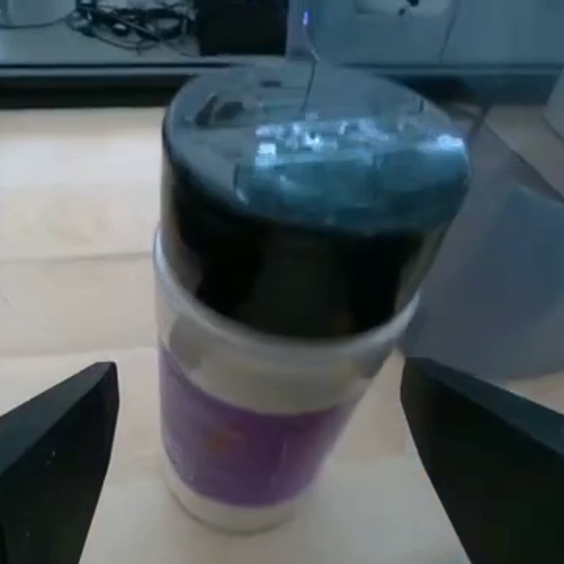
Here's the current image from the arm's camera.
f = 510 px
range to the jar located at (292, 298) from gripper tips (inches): 1.7
